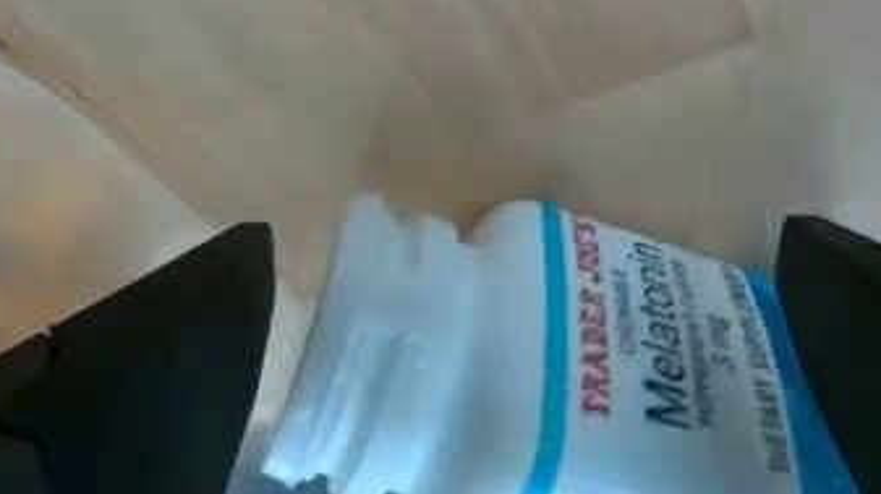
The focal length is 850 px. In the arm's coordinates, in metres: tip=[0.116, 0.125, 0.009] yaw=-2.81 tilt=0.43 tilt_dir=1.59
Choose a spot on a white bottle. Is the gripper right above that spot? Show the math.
White bottle: at (545, 385)
Spot straight below the gripper: (565, 154)
Gap right in the image ≈ 0.000 m
Gap up in the image ≈ -0.009 m
Image right, in the arm's axes = (cos(yaw), sin(yaw)) = (cos(-2.81), sin(-2.81)) = (-0.946, -0.326)
Image up, in the arm's axes = (-sin(yaw), cos(yaw)) = (0.326, -0.946)
Move = gap right × image right + gap up × image up = 0.000 × (-0.946, -0.326) + (-0.009) × (0.326, -0.946) = (-0.003, 0.009) m
New position = tip + move = (0.116, 0.125) + (-0.003, 0.009) = (0.113, 0.134) m
Length of the move = √((-0.003)² + 0.009²) = 0.009 m
Lined up (within 0.02 m)? 0.009 < 0.02, so yes
